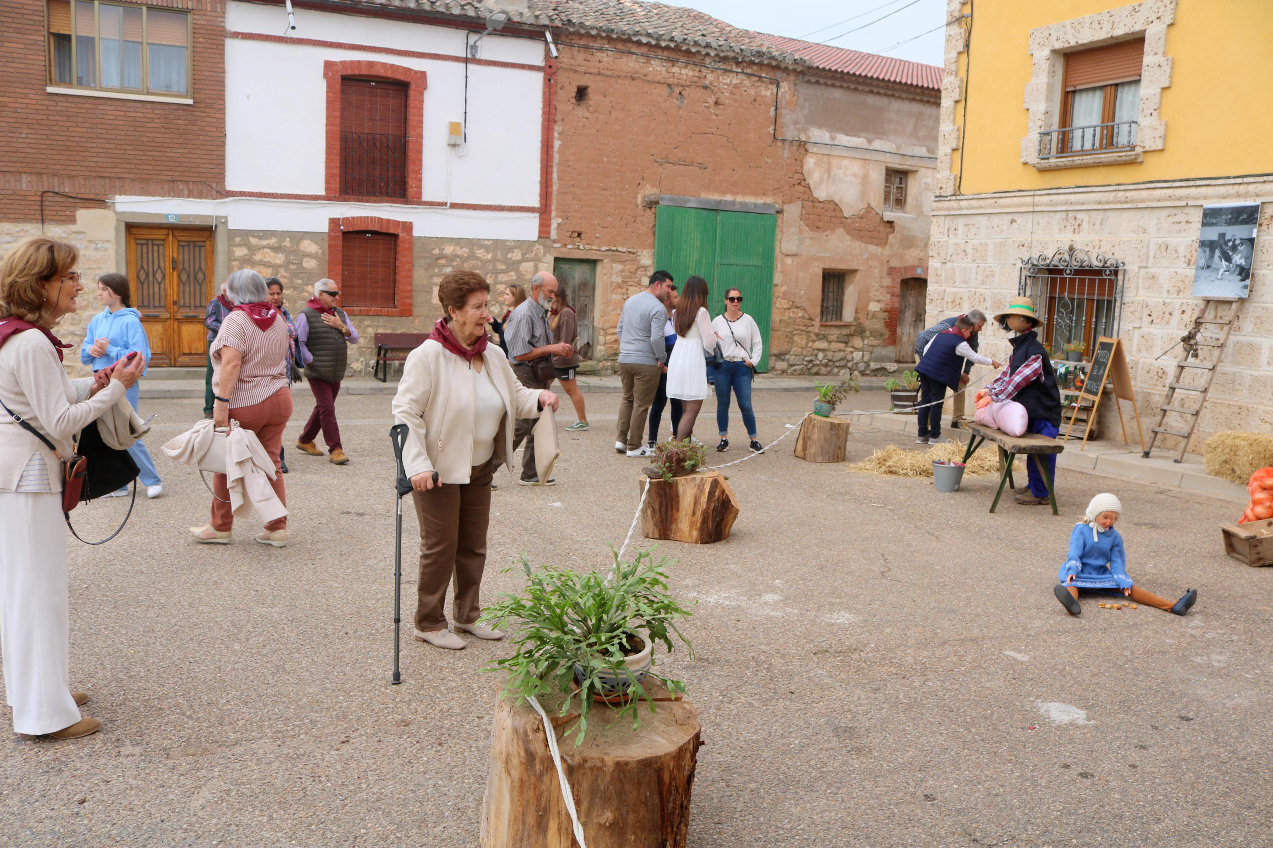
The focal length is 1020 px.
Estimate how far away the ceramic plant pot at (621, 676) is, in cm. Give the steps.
Opposite edges: (574, 681), (648, 638)
Real span: about 27.3 cm
Span in pixels = sqrt((648 - 574)^2 + (681 - 638)^2) = 86 px
Depth = focal length * real span / span in pixels = 1020 * 27.3 / 86 = 323.8 cm
